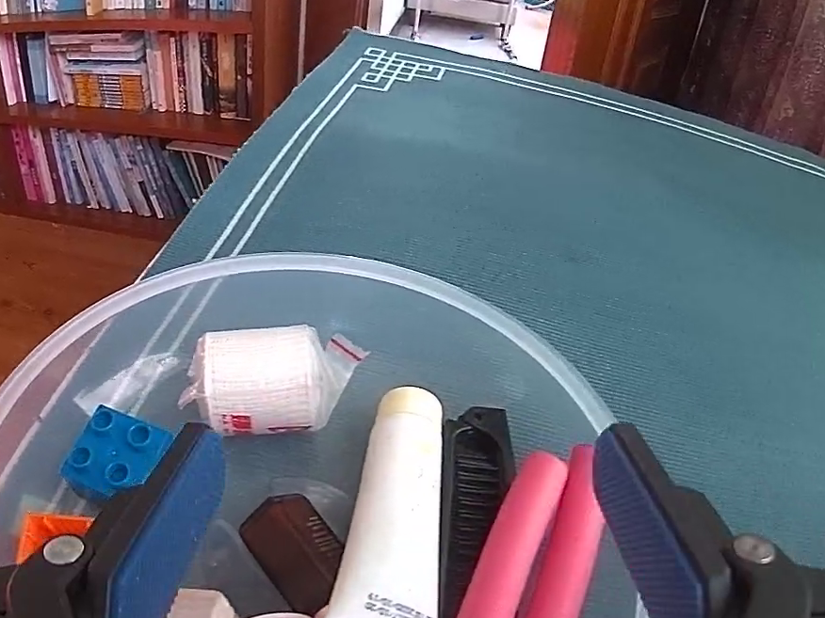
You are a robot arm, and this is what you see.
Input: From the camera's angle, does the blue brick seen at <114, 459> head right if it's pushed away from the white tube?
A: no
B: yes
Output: A
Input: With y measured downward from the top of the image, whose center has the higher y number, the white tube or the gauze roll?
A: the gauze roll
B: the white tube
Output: B
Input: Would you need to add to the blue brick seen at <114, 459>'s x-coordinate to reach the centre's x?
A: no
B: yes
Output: B
